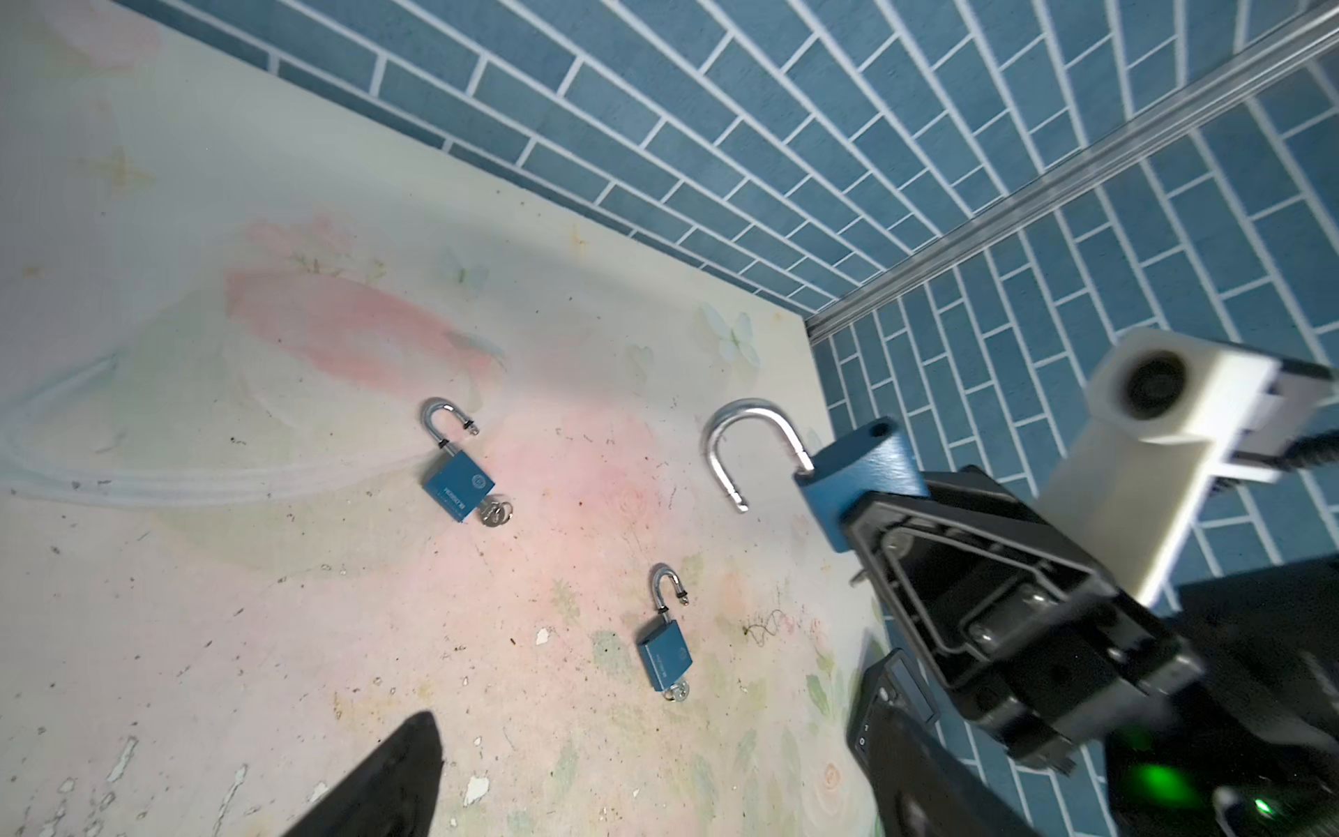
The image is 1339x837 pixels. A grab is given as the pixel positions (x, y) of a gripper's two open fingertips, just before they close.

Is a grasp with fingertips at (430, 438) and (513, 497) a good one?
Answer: Yes

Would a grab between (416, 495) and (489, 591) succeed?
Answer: No

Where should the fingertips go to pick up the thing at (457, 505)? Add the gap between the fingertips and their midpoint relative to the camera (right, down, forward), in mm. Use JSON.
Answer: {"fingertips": [[429, 458], [485, 516]], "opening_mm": 56, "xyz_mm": [-141, 21, 341]}

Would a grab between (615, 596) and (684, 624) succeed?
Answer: No

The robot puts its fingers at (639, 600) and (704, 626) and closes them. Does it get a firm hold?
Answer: No

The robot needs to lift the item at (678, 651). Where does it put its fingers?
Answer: [[631, 700], [688, 625]]

